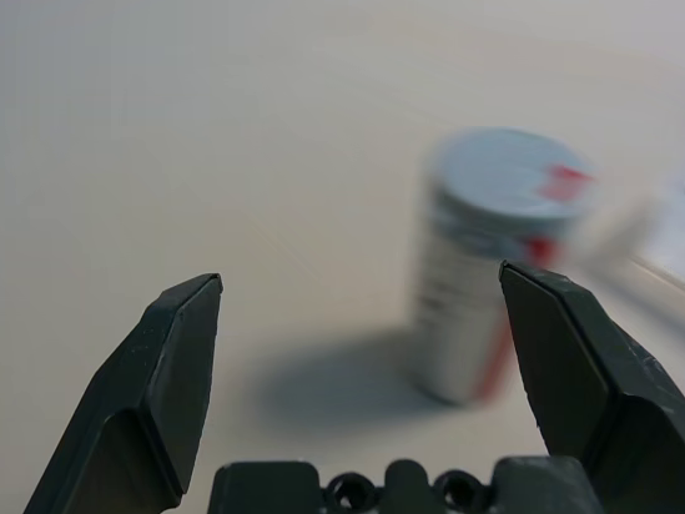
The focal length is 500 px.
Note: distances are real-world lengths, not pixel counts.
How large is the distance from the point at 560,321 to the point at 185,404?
0.074 metres

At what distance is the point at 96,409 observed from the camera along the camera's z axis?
7.4 centimetres

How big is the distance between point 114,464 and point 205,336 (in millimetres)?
38

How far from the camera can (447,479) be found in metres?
0.060

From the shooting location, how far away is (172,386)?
0.284ft

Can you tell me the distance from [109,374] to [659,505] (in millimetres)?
88

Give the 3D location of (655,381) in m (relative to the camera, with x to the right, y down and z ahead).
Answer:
(0.050, 0.020, 0.078)

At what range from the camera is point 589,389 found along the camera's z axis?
0.274 ft

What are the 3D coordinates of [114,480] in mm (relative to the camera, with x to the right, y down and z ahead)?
(-35, 34, 72)

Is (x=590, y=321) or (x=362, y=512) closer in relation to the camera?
(x=362, y=512)

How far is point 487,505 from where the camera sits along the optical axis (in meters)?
0.058

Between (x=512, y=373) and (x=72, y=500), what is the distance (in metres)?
0.217

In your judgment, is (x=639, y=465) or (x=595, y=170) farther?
(x=595, y=170)

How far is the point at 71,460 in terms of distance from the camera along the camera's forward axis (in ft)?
0.218

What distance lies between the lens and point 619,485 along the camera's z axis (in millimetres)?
80

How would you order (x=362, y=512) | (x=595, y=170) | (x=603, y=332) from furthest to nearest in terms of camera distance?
(x=595, y=170) > (x=603, y=332) > (x=362, y=512)

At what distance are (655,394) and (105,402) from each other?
0.085 m

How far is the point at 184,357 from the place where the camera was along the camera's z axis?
0.094 m

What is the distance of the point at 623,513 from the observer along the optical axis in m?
0.078

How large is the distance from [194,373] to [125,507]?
29 mm

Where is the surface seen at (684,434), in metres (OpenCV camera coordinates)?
(0.048, 0.025, 0.069)

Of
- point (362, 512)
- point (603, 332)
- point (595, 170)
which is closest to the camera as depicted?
point (362, 512)

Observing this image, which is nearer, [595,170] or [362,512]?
[362,512]
